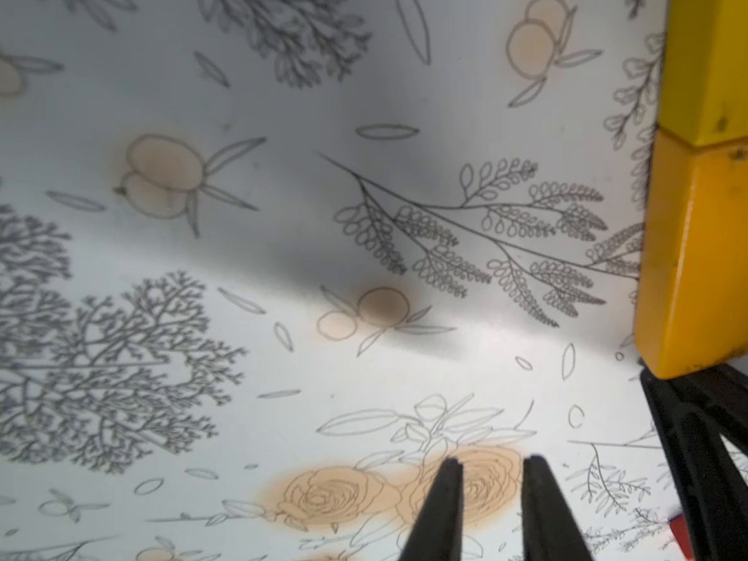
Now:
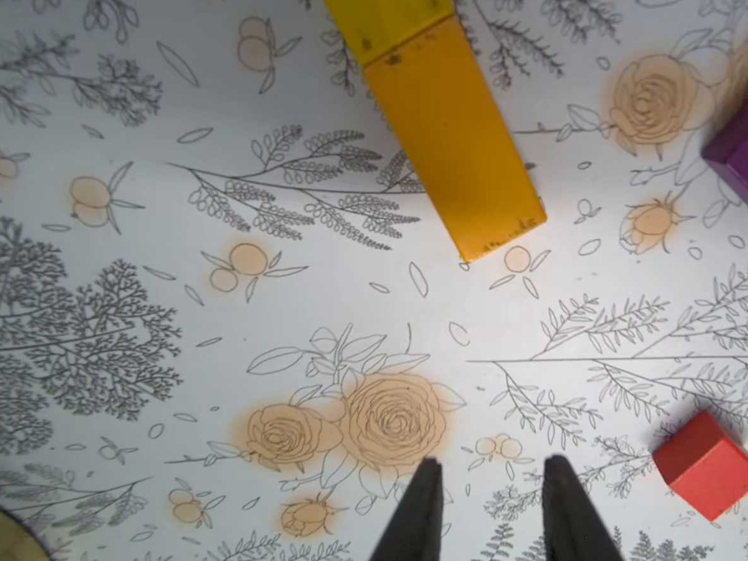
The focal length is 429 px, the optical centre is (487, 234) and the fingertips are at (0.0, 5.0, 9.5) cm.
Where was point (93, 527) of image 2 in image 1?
out of view
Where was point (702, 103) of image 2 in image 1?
out of view
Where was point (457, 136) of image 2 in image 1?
[735, 253]
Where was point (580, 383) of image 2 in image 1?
[652, 466]
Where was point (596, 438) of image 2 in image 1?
[634, 509]
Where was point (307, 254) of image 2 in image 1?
[461, 315]
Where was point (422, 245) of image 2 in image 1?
[591, 329]
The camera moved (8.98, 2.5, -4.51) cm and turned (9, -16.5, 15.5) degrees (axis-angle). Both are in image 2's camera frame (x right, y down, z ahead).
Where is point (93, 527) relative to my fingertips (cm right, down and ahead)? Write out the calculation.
Same point in image 1: out of view, so can't triangulate
Estimated depth ≈ 16.7 cm
Right of the camera ≈ -15.4 cm
Down from the camera ≈ 10.7 cm
Offset = (right, down, depth) - fingertips = (-15.4, 10.7, 16.7) - (0.0, 5.0, 9.5) = (-15.4, 5.7, 7.2) cm
Between the fingers? no
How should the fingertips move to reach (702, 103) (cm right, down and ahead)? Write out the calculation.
Same point in image 1: out of view, so can't triangulate
Estimated depth ≈ 13.9 cm
Right of the camera ≈ 7.0 cm
Down from the camera ≈ -4.0 cm
Offset = (right, down, depth) - fingertips = (7.0, -4.0, 13.9) - (0.0, 5.0, 9.5) = (7.0, -9.0, 4.4) cm
Between the fingers? no
